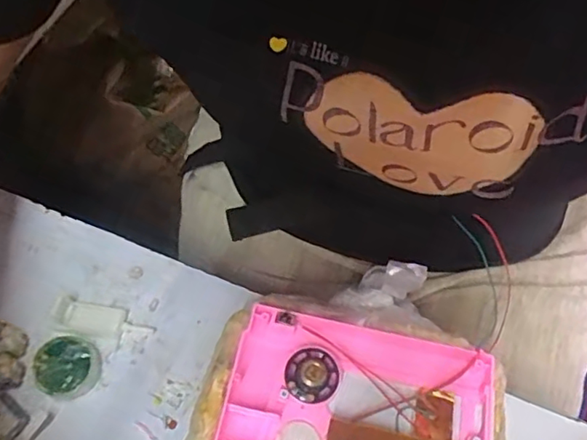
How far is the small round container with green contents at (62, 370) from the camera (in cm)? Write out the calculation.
Edge pixels: (31, 366), (102, 366)
True size ≈ 4.0 cm
Size in the image = 102 − 31 = 71 px
Focal length ≈ 580 px
Distance from the camera = focal length × true size ÷ size in the image = 580 × 4.0 ÷ 71 = 32.7 cm
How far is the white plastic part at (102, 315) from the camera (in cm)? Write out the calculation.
Edge pixels: (53, 307), (152, 332)
True size ≈ 6.1 cm
Size in the image = √((152 − 53)² + (332 − 307)²) = 102 px
Distance from the camera = focal length × true size ÷ size in the image = 580 × 6.1 ÷ 102 = 34.7 cm
